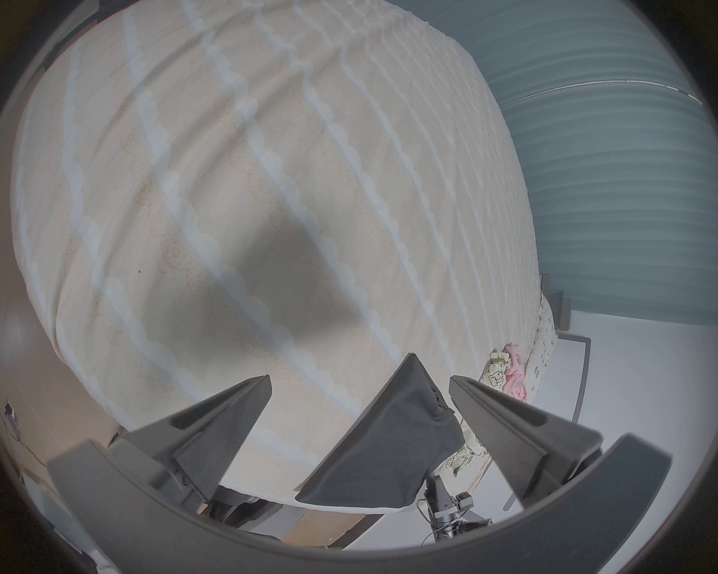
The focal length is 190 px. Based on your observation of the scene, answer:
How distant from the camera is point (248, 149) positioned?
0.11 meters

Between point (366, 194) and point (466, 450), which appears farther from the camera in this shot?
point (466, 450)

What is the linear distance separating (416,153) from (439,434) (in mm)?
446

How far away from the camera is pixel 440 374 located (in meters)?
0.28

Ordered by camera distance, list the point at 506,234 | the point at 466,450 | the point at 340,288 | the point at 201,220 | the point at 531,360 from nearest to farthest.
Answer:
the point at 201,220
the point at 340,288
the point at 466,450
the point at 506,234
the point at 531,360

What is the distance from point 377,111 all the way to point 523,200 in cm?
89.6

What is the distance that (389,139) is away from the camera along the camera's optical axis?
0.621ft

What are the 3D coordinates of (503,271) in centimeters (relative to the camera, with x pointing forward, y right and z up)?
(44.0, 38.5, 4.1)

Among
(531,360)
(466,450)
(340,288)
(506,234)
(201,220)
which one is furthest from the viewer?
(531,360)

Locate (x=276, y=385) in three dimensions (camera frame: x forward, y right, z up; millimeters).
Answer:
(141, -66, -81)

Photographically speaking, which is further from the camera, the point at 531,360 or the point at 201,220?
the point at 531,360

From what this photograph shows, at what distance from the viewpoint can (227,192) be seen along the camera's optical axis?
11.1 centimetres

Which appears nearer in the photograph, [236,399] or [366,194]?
[236,399]

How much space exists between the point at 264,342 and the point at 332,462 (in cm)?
15.4

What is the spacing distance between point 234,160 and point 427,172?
0.23 metres

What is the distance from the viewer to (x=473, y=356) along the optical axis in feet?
1.18

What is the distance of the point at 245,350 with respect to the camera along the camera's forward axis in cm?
12.7

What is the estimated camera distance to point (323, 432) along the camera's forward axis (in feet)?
0.55

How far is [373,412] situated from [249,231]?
0.698 ft

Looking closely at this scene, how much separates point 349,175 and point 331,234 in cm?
6.2

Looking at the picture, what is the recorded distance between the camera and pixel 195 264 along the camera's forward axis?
104 millimetres

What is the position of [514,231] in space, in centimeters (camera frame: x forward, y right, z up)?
(52.2, 52.1, 18.4)

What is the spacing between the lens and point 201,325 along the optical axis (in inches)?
4.28
